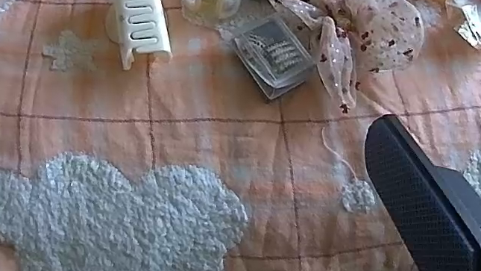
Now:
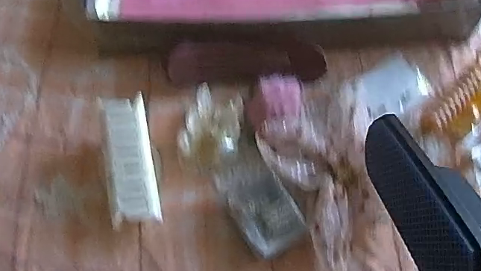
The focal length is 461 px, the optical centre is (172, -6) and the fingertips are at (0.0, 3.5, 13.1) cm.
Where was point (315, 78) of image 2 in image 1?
out of view
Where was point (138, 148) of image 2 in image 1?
out of view
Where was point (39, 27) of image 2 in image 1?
out of view
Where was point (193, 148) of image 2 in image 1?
out of view
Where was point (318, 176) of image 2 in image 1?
[320, 17]
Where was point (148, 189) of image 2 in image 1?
[157, 22]
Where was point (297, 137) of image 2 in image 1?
out of view
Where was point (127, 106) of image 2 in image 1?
out of view
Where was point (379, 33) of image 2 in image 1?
out of view
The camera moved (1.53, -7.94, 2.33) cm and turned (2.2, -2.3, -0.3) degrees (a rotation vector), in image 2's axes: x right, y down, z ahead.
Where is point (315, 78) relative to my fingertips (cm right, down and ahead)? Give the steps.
In image 1: out of view, so can't triangulate
Estimated depth ~ 28.9 cm
Right of the camera ~ 9.4 cm
Down from the camera ~ 5.5 cm
From the fingertips = (right, down, depth) - fingertips = (9.4, 5.5, 28.9) - (0.0, 3.5, 13.1) = (9.4, 2.0, 15.8) cm
If I closed now, would that point be between the fingertips? no
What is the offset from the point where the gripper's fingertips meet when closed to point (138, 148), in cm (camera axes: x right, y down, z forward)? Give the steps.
In image 1: out of view, so can't triangulate
Estimated depth ~ 24.7 cm
Right of the camera ~ -1.9 cm
Down from the camera ~ 8.6 cm
From the fingertips = (right, down, depth) - fingertips = (-1.9, 8.6, 24.7) - (0.0, 3.5, 13.1) = (-1.9, 5.1, 11.6) cm
If I closed now, would that point be between the fingertips? no
